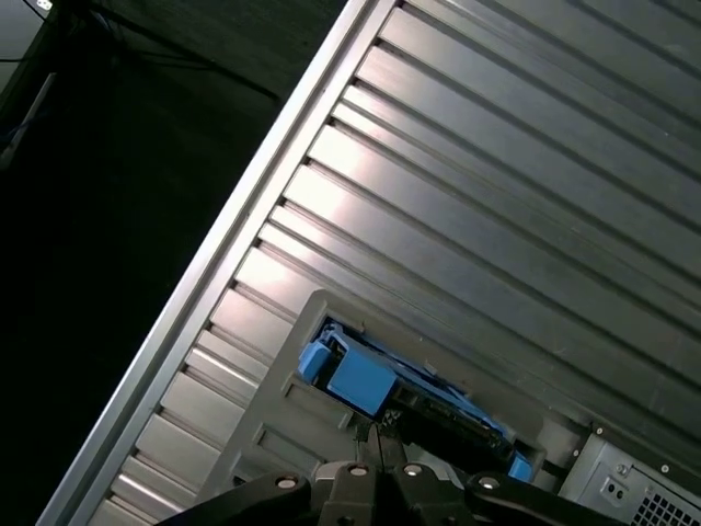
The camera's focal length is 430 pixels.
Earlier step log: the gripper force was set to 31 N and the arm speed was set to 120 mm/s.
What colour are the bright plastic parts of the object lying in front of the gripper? Light blue.
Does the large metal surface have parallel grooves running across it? Yes, parallel grooves run across the large metal surface.
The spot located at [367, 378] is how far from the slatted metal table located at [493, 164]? approximately 24.2 cm
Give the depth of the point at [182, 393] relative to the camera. approximately 35.3 cm
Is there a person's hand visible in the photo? No, there is no person's hand visible in the photo.
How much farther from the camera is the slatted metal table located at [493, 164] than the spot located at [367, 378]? approximately 16.4 cm
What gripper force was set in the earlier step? The gripper force was set to 31 N.
